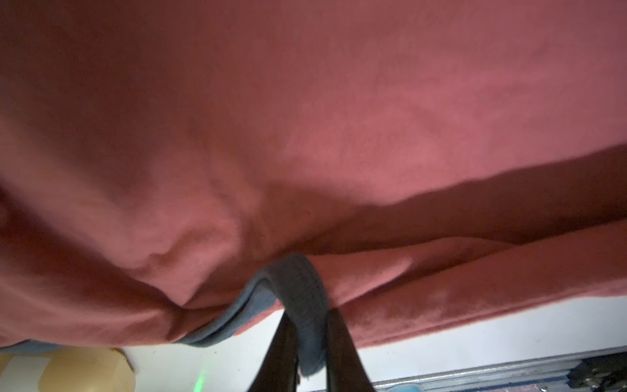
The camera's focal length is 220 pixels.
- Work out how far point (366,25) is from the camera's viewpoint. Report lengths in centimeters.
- 7.4 cm, roughly.
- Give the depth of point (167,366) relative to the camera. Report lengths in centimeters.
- Around 21.6 cm.
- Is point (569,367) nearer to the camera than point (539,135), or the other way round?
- It's point (539,135).
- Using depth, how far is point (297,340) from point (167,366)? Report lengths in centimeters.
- My estimate is 22.4 cm.
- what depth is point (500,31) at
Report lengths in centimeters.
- Close to 7.4 cm.
